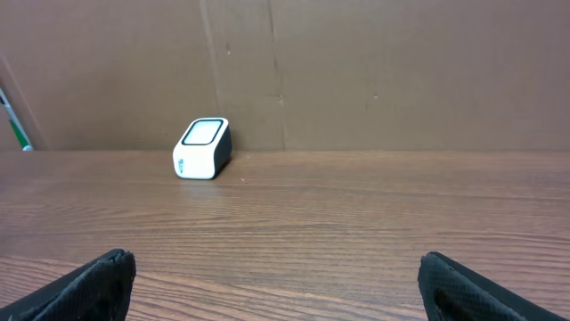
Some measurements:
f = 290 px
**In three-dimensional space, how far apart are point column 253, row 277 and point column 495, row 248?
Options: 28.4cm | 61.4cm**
28.4cm

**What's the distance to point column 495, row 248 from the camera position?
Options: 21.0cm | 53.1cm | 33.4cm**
33.4cm

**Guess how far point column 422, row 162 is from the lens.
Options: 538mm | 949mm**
538mm

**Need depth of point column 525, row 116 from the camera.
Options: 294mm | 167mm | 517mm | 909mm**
517mm

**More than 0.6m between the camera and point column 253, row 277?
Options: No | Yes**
No

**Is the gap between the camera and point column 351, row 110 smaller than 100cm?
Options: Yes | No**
Yes

